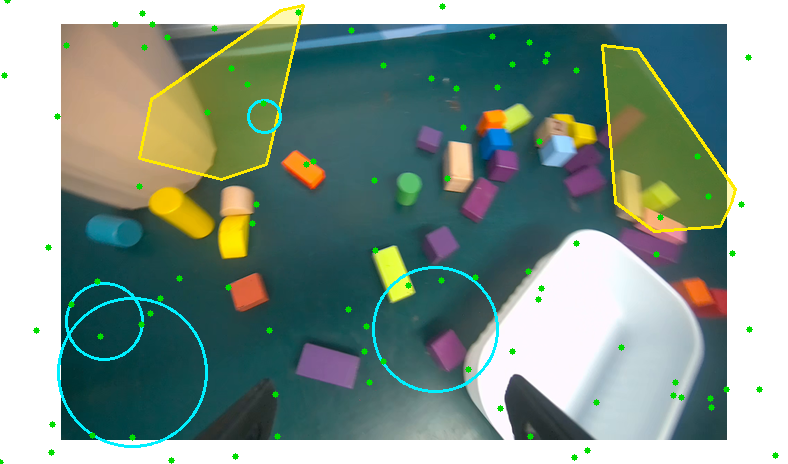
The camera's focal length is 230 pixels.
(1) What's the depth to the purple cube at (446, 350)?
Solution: It's 0.245 metres away.
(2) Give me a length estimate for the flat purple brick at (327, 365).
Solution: It measures roughly 0.061 metres.
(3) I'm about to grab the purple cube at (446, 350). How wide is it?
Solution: Maybe 0.034 metres.
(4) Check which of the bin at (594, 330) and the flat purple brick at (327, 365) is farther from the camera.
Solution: Probably the bin.
